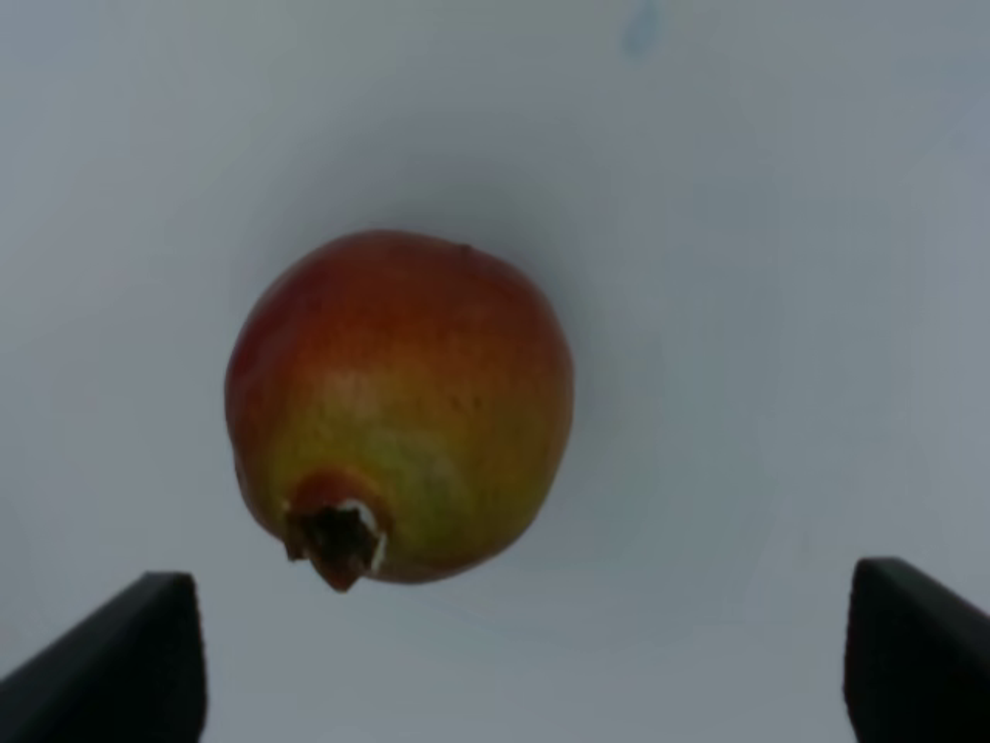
the pomegranate @ (x=401, y=406) width across: 0.07m.
